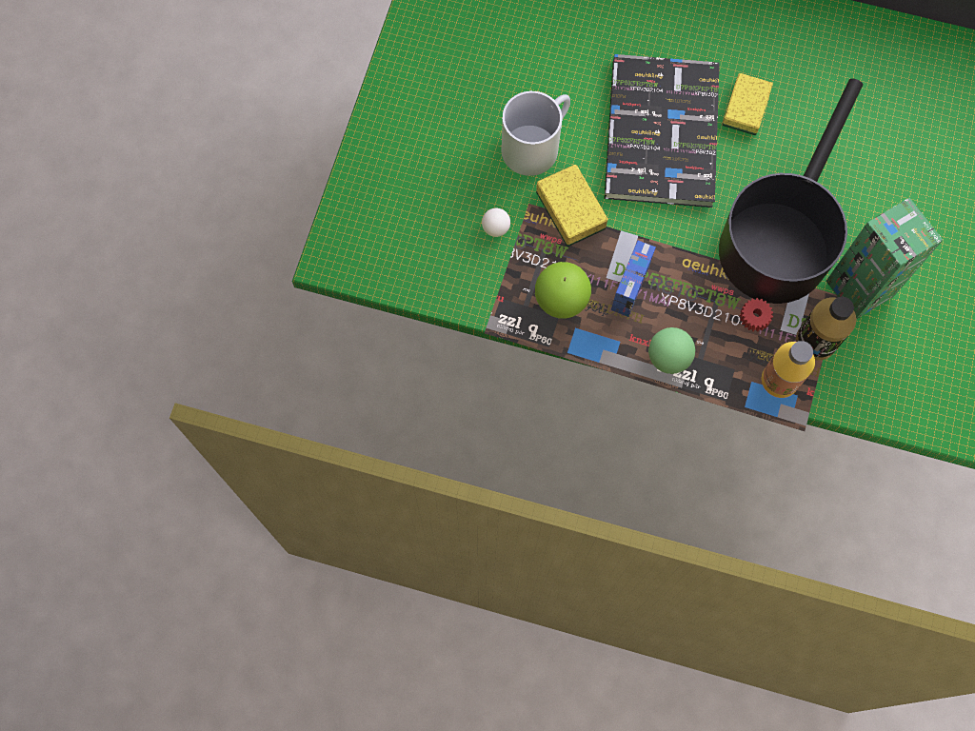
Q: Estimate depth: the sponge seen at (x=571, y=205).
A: ~1.86 meters
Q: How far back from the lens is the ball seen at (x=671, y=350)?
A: ~1.75 meters
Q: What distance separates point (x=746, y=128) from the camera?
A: ~1.92 meters
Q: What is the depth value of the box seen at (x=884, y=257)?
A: ~1.67 meters
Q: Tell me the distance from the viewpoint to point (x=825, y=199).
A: ~1.81 meters
